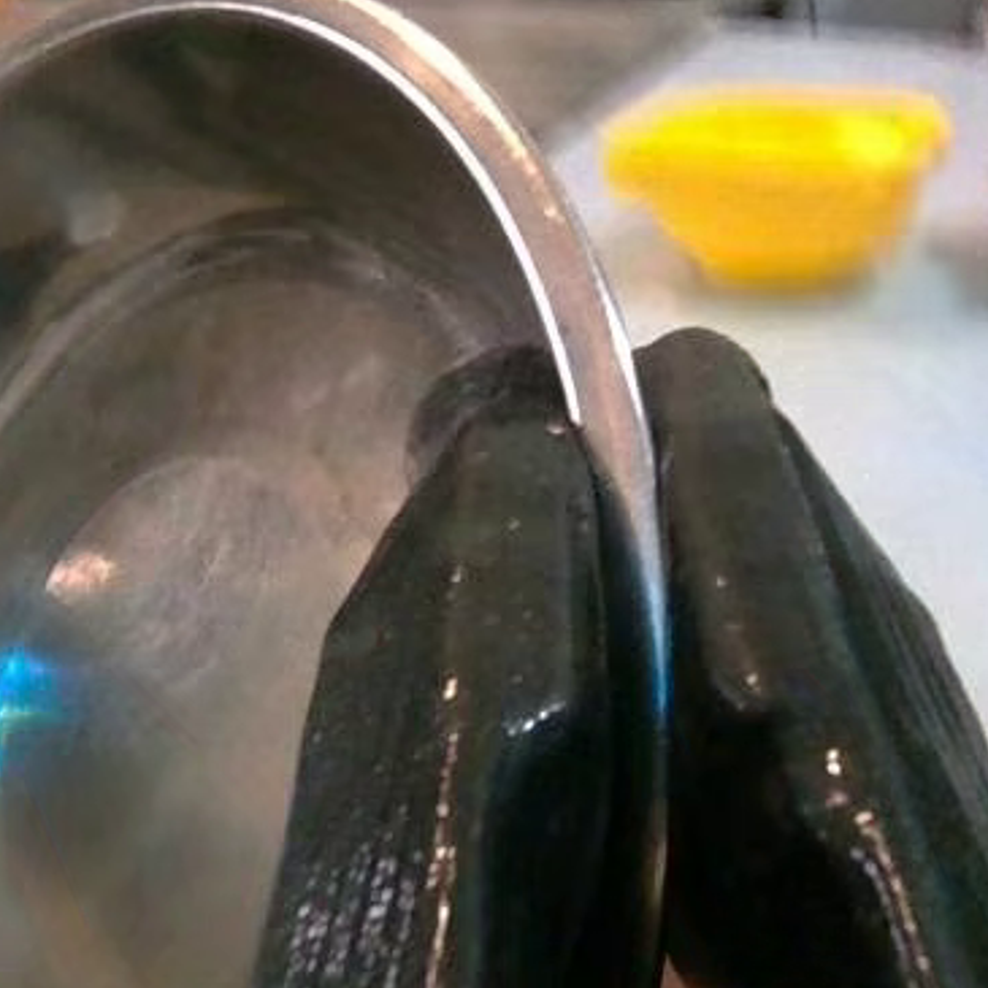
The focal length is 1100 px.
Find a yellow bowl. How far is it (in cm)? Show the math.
Location: (818, 215)
Opposite edges: (615, 186), (916, 186)
Apparent span = 916 - 615 = 301 px
Physical span ≈ 10.4 cm
Depth = focal length · physical span / apparent span = 1100 · 10.4 / 301 = 38.0 cm
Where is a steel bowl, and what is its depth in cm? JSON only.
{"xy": [47, 447], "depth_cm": 17.0}
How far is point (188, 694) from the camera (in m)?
0.145
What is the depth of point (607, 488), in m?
0.075
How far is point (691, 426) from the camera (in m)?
0.079
